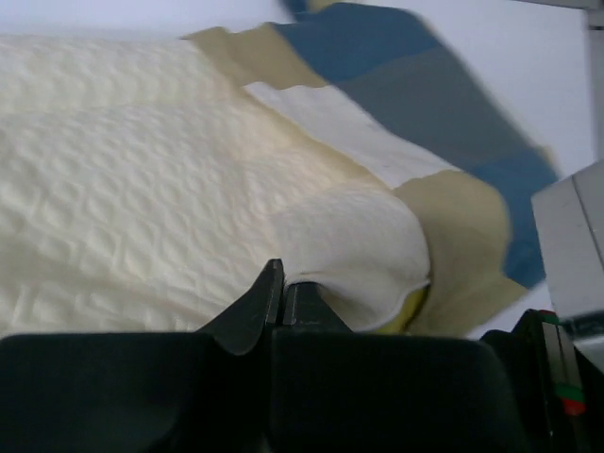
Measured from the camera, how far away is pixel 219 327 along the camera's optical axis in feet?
0.269

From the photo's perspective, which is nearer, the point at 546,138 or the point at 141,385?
the point at 141,385

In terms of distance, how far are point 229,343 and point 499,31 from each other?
2.208 feet

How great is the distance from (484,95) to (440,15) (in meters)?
0.138

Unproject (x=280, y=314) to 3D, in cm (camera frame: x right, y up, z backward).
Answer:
(-0.5, -2.2, -9.5)

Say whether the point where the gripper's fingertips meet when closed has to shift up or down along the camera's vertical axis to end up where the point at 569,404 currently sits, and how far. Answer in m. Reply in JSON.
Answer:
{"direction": "down", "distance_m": 0.029}

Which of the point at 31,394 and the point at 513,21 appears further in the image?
the point at 513,21

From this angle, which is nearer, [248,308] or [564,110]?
[248,308]

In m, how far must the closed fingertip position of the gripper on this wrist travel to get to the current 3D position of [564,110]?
0.634

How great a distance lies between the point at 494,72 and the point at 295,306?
60.1cm

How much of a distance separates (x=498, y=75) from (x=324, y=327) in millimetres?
611

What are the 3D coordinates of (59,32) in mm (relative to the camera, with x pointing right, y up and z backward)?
(-281, 228, -426)

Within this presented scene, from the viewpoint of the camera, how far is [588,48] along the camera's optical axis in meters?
0.601

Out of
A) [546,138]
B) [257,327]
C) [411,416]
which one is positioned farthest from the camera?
[546,138]

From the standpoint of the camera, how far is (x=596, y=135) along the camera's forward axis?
1.931ft

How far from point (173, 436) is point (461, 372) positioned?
2.5 cm

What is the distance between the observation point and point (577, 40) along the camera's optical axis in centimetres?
59.6

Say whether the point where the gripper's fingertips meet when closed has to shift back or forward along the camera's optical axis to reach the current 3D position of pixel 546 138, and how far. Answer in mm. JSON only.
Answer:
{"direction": "forward", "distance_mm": 414}

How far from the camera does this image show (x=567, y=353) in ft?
0.335

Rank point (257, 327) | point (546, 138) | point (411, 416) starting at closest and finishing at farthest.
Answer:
point (411, 416) → point (257, 327) → point (546, 138)

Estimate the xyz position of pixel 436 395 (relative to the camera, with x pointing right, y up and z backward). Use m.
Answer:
(0.011, -0.014, -0.030)

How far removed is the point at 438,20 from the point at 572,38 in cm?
24.4

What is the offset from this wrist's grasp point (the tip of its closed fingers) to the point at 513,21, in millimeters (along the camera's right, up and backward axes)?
(340, 341, -423)

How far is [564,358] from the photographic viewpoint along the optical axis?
0.101 m

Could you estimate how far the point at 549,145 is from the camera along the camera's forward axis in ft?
1.847

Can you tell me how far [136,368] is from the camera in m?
0.032

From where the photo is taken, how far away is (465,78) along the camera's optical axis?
522 millimetres
